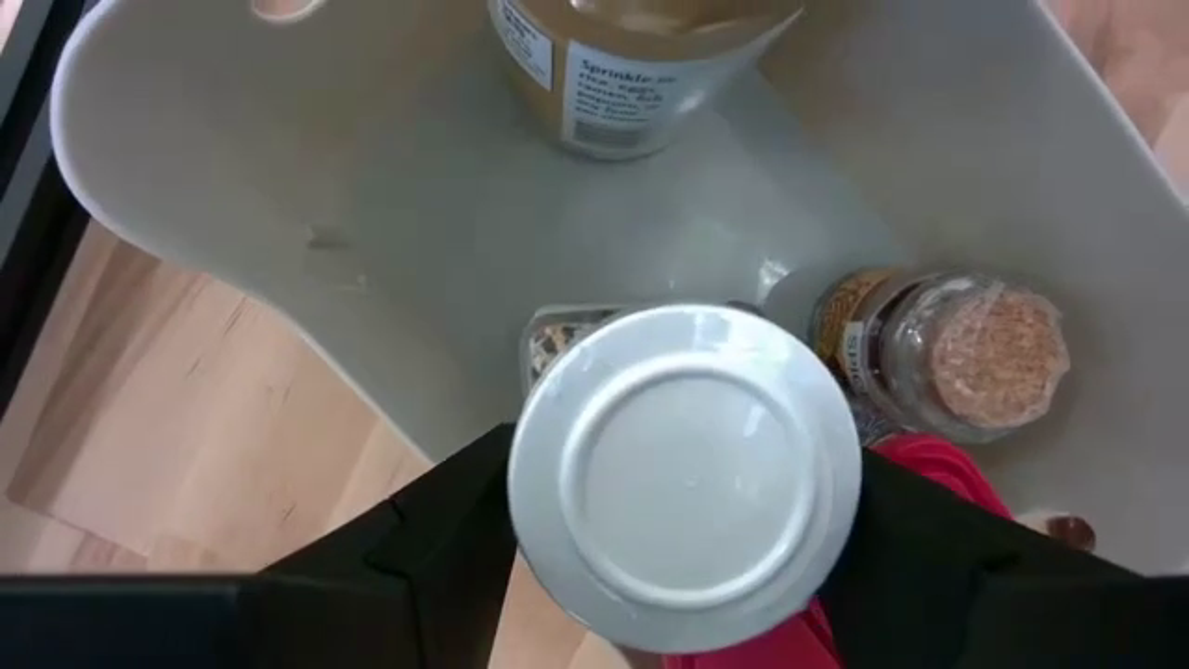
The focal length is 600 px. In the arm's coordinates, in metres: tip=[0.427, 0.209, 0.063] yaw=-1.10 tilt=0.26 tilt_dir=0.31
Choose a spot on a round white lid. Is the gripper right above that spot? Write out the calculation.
Round white lid: pixel (686, 478)
Going straight down, the gripper lands at: (655, 445)
Gap right in the picture ≈ -0.001 m
Gap up in the picture ≈ 0.006 m, after correcting for the viewing angle (in raw pixels, the point is below the landing spot)
Picture right, in the arm's axes = (cos(yaw), sin(yaw)) = (cos(-1.10), sin(-1.10)) = (0.454, -0.891)
Picture up, in the arm's axes = (-sin(yaw), cos(yaw)) = (0.891, 0.454)
Move = gap right · picture right + gap up · picture up = -0.001 · (0.454, -0.891) + 0.006 · (0.891, 0.454) = (0.005, 0.004) m
New position = tip + move = (0.427, 0.209) + (0.005, 0.004) = (0.432, 0.213) m
Distance to move = √(0.005² + 0.004²) = 0.006 m
Lined up (within 0.02 m)? 0.006 < 0.02, so yes
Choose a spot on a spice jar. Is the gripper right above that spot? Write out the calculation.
Spice jar: pixel (948, 354)
Going straight down, the gripper lands at: (655, 445)
Gap right in the picture ≈ 0.062 m
Gap up in the picture ≈ 0.016 m
Picture right, in the arm's axes = (cos(yaw), sin(yaw)) = (cos(-1.10), sin(-1.10)) = (0.454, -0.891)
Picture up, in the arm's axes = (-sin(yaw), cos(yaw)) = (0.891, 0.454)
Move = gap right · picture right + gap up · picture up = 0.062 · (0.454, -0.891) + 0.016 · (0.891, 0.454) = (0.042, -0.048) m
New position = tip + move = (0.427, 0.209) + (0.042, -0.048) = (0.469, 0.161) m
Distance to move = √(0.042² + (-0.048)²) = 0.064 m
Lined up (within 0.02 m)? 0.064 ≥ 0.02, so no
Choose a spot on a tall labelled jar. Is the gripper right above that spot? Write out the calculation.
Tall labelled jar: pixel (632, 75)
Going straight down, the gripper lands at: (655, 445)
Gap right in the picture ≈ -0.004 m
Gap up in the picture ≈ 0.064 m
Picture right, in the arm's axes = (cos(yaw), sin(yaw)) = (cos(-1.10), sin(-1.10)) = (0.454, -0.891)
Picture up, in the arm's axes = (-sin(yaw), cos(yaw)) = (0.891, 0.454)
Move = gap right · picture right + gap up · picture up = -0.004 · (0.454, -0.891) + 0.064 · (0.891, 0.454) = (0.055, 0.033) m
New position = tip + move = (0.427, 0.209) + (0.055, 0.033) = (0.482, 0.242) m
Distance to move = √(0.055² + 0.033²) = 0.064 m
Lined up (within 0.02 m)? 0.064 ≥ 0.02, so no
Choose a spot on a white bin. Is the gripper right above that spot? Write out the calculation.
White bin: pixel (222, 186)
Going straight down, the gripper lands at: (655, 445)
Gap right in the picture ≈ -0.082 m
Gap up in the picture ≈ 0.048 m
Picture right, in the arm's axes = (cos(yaw), sin(yaw)) = (cos(-1.10), sin(-1.10)) = (0.454, -0.891)
Picture up, in the arm's axes = (-sin(yaw), cos(yaw)) = (0.891, 0.454)
Move = gap right · picture right + gap up · picture up = -0.082 · (0.454, -0.891) + 0.048 · (0.891, 0.454) = (0.006, 0.095) m
New position = tip + move = (0.427, 0.209) + (0.006, 0.095) = (0.433, 0.304) m
Distance to move = √(0.006² + 0.095²) = 0.095 m
Lined up (within 0.02 m)? 0.095 ≥ 0.02, so no
